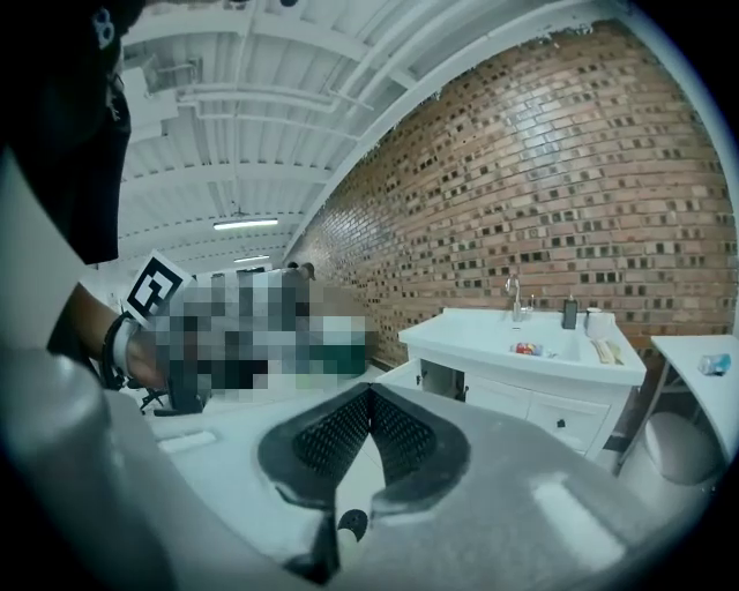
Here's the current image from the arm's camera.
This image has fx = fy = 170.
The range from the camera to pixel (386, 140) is 1.33 m.
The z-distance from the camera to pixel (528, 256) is 0.73 m.
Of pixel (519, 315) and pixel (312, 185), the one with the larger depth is pixel (312, 185).
